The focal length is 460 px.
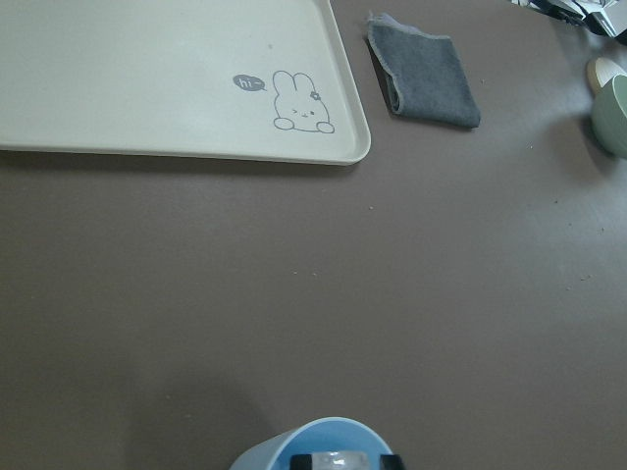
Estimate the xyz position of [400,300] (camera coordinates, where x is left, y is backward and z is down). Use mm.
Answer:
(-71, -369, 53)

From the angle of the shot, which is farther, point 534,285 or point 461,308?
point 534,285

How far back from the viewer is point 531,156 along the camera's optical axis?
55.1 centimetres

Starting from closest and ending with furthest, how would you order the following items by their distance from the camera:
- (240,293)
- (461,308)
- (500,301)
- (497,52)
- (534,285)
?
(240,293) → (461,308) → (500,301) → (534,285) → (497,52)

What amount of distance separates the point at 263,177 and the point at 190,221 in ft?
0.234

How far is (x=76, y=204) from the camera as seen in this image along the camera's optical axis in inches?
10.96

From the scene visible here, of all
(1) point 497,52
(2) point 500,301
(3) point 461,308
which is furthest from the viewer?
(1) point 497,52

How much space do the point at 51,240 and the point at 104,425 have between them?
108mm

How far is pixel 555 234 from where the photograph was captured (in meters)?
0.511

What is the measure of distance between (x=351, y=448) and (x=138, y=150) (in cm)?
22.5

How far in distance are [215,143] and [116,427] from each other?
7.86 inches

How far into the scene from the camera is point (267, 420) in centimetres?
28.2

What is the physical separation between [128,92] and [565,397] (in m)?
0.449

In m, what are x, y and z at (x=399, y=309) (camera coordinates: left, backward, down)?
(-0.069, -0.365, 0.060)

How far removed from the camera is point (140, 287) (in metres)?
0.277

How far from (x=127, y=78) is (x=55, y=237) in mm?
130

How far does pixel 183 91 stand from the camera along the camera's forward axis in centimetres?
34.7

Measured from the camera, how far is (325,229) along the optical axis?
0.361 m

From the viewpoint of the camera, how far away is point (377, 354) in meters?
0.338

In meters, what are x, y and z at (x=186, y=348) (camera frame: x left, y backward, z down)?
(0.077, -0.276, 0.069)

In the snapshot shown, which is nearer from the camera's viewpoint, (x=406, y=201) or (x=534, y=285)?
(x=406, y=201)

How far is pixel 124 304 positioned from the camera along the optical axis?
0.269 metres

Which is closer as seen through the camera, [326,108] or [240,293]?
[240,293]
